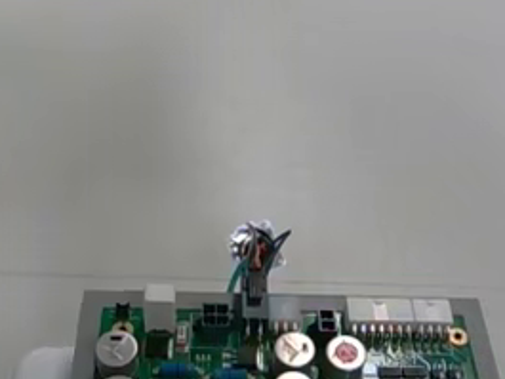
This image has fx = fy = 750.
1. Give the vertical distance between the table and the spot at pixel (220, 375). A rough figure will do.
143 mm
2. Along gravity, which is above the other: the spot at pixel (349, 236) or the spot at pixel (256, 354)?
the spot at pixel (256, 354)
